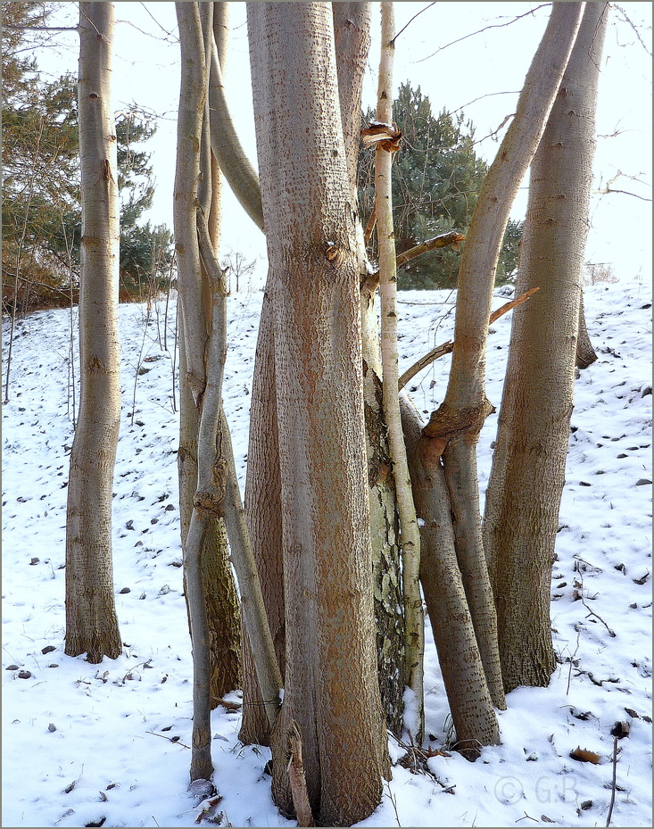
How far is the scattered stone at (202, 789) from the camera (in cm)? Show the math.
Opposite edges: (190, 794), (213, 783)
Real span ≈ 10.0 cm
Span in pixels = √((213 − 190)² + (794 − 783)²) = 25 px
Focal length ≈ 570 px
Distance = focal length × real span / span in pixels = 570 × 10.0 / 25 = 228.0 cm
